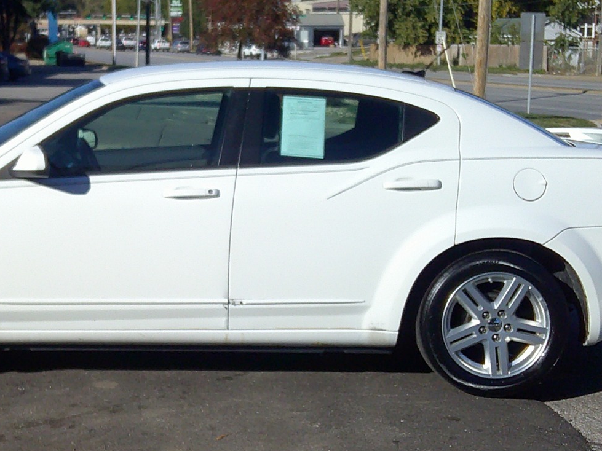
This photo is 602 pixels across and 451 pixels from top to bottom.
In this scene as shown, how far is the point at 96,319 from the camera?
5205 mm

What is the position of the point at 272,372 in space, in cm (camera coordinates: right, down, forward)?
(-16, 80, 580)

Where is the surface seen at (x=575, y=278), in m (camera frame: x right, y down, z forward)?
(1.38, 0.27, 5.50)

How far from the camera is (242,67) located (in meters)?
5.56

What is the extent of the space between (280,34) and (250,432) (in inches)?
1295

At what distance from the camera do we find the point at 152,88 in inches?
210

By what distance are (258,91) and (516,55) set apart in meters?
71.7

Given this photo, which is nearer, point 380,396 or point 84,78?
point 380,396

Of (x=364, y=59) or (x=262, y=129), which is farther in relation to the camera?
(x=364, y=59)

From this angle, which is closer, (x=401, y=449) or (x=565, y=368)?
(x=401, y=449)

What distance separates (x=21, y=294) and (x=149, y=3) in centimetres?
4226

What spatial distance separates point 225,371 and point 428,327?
1.16m

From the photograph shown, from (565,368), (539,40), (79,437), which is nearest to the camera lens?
(79,437)

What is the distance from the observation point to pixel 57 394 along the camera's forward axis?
528 centimetres

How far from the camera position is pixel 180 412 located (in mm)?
5127

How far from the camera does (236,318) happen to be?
17.3 ft

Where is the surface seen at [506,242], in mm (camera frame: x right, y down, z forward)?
(1028, 85, 5442)

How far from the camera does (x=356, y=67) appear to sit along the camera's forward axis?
6.24 metres

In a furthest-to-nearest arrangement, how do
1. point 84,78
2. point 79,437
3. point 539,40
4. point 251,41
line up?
point 84,78, point 251,41, point 539,40, point 79,437

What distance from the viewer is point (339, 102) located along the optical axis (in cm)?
545

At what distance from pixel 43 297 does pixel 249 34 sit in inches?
1252

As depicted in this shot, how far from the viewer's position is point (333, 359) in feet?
19.9

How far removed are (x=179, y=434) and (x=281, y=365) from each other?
3.92ft
